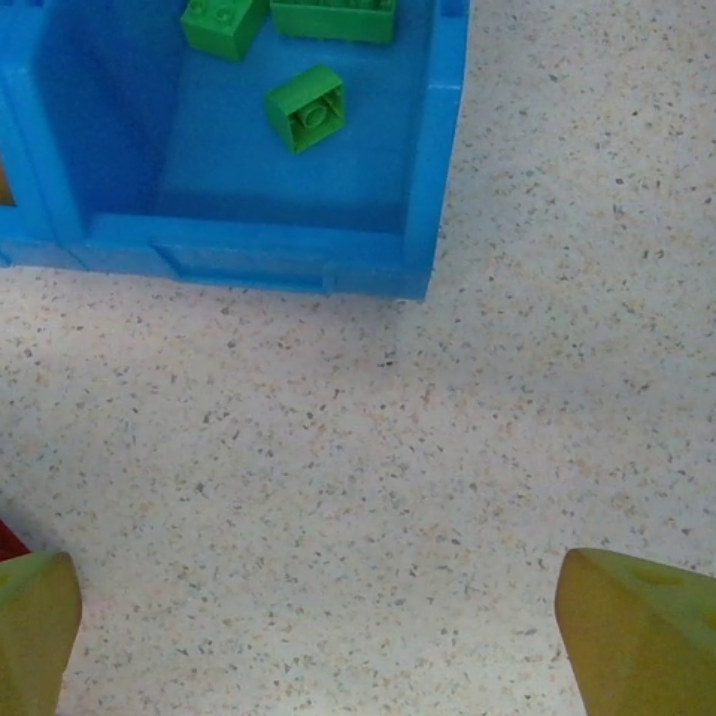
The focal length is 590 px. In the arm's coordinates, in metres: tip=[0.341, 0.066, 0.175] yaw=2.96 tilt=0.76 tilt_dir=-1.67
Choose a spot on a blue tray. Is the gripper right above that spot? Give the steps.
Blue tray: at (433, 179)
Spot straight below the gripper: (347, 559)
Gap right in the image: about 0.034 m
Gap up in the image: about 0.121 m
Image right, in the arm's axes = (cos(yaw), sin(yaw)) = (cos(2.96), sin(2.96)) = (-0.984, 0.181)
Image up, in the arm's axes = (-sin(yaw), cos(yaw)) = (-0.181, -0.984)
Move = gap right * image right + gap up * image up = 0.034 * (-0.984, 0.181) + 0.121 * (-0.181, -0.984) = (-0.055, -0.113) m
Goal = tip + move = (0.341, 0.066) + (-0.055, -0.113) = (0.286, -0.047) m
Length of the move = sqrt((-0.055)^2 + (-0.113)^2) = 0.126 m
Lined up (within 0.02 m)? 0.126 >= 0.02, so no
